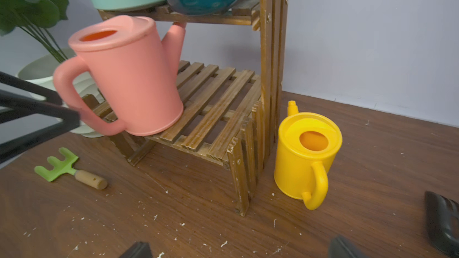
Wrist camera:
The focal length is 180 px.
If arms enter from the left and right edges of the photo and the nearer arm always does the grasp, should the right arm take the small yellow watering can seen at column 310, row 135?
Yes
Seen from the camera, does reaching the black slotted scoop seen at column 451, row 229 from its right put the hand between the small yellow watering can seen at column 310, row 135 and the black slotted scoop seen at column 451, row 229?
No
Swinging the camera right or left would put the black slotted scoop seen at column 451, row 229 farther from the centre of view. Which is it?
Left
